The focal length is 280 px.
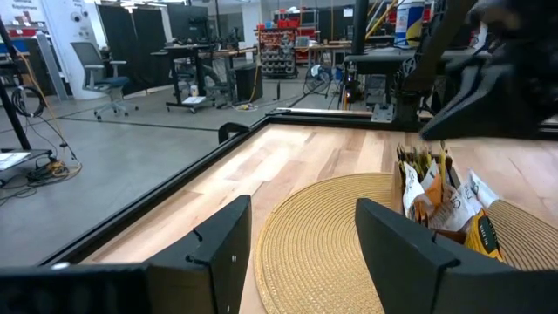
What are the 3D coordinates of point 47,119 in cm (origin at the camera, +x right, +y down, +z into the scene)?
(-305.0, -51.4, 363.8)

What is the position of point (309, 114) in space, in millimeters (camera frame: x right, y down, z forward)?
(76, -124, 785)

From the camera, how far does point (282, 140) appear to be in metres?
0.65

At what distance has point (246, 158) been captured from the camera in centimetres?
57.8

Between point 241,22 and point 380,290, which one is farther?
point 241,22

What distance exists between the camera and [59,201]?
1.98 metres

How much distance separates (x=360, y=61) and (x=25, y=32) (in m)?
4.72

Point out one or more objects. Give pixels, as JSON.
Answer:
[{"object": "tea sachets", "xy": [440, 196]}]

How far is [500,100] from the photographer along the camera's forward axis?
20.9 cm

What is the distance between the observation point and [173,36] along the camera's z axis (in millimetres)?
3913

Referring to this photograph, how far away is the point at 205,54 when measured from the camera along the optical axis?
398.8 cm

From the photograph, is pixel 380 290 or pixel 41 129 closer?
pixel 380 290

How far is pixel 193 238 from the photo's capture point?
71mm

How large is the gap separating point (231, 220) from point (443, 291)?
5.5 cm

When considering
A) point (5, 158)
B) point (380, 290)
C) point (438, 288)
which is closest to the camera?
point (438, 288)

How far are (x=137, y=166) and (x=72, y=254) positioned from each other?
231.0 centimetres

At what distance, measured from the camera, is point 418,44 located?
56.0cm

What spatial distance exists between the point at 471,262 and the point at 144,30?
481.1cm
